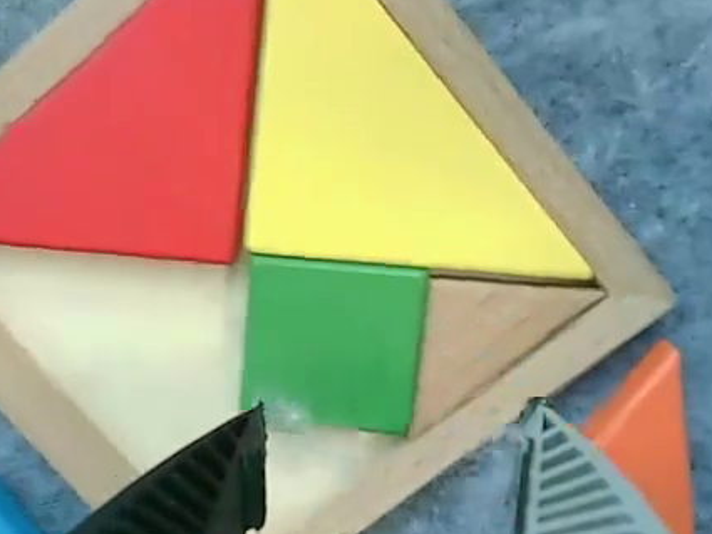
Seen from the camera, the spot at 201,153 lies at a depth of fourteen centimetres.
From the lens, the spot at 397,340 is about fifteen centimetres away.
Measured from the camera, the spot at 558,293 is fifteen centimetres away.
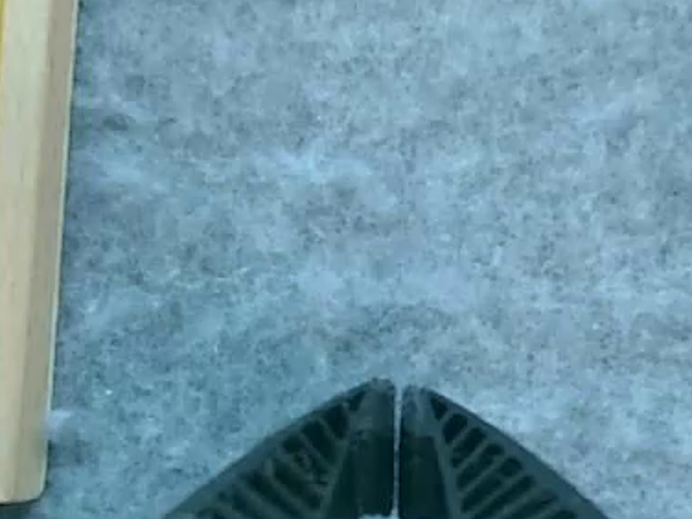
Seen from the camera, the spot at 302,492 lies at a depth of ten centimetres.
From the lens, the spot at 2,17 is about sixteen centimetres away.
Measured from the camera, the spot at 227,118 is fifteen centimetres away.
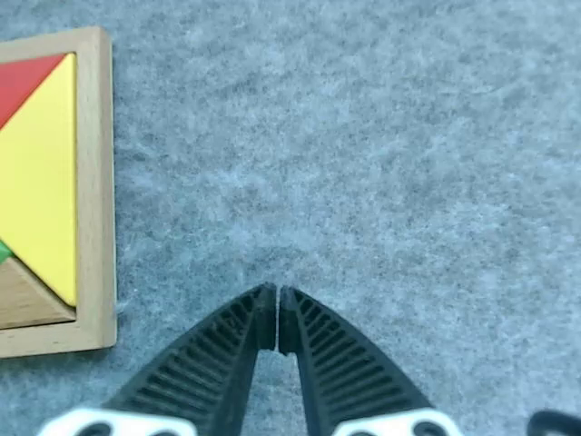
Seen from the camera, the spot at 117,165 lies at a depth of fifteen centimetres.
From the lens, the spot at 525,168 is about fourteen centimetres away.
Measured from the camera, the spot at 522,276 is thirteen centimetres away.
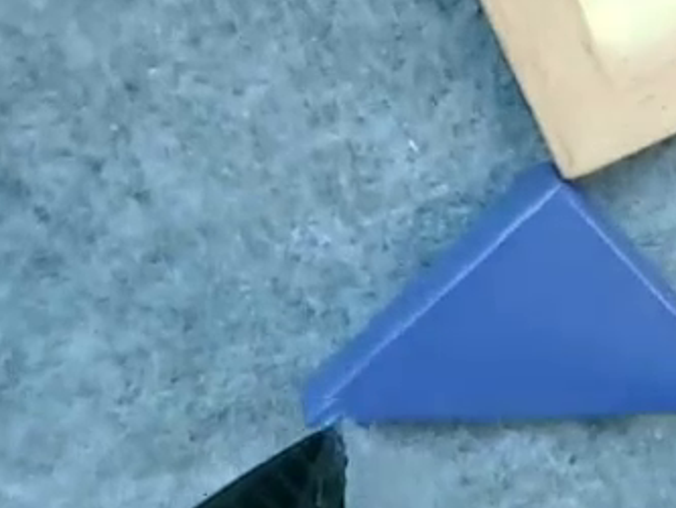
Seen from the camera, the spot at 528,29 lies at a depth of ten centimetres.
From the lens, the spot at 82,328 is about thirteen centimetres away.
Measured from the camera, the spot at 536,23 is ten centimetres away.
